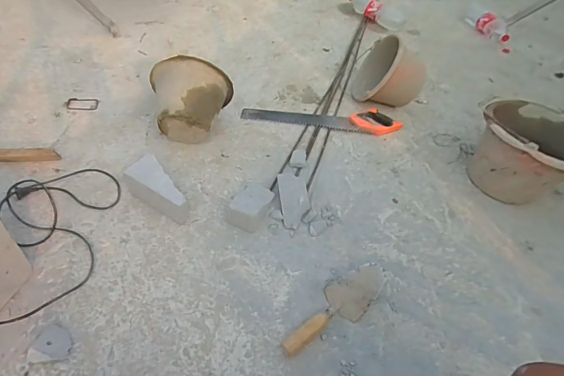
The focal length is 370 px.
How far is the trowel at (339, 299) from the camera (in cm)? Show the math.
Edge pixels: (282, 342), (382, 287)
Real size ≈ 24.3 cm
Size in pixels = sqrt((382 - 282)^2 + (342 - 287)^2) = 114 px
Depth = focal length * real size / size in pixels = 370 * 24.3 / 114 = 78.9 cm
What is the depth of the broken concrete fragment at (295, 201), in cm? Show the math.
Edge pixels: (286, 172), (296, 229)
Real size ≈ 15.6 cm
Size in pixels = sqrt((296 - 286)^2 + (229 - 172)^2) = 58 px
Depth = focal length * real size / size in pixels = 370 * 15.6 / 58 = 99.5 cm
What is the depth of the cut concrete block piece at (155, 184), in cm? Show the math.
Edge pixels: (136, 161), (182, 224)
Real size ≈ 20.7 cm
Size in pixels = sqrt((182 - 136)^2 + (224 - 161)^2) = 78 px
Depth = focal length * real size / size in pixels = 370 * 20.7 / 78 = 98.2 cm
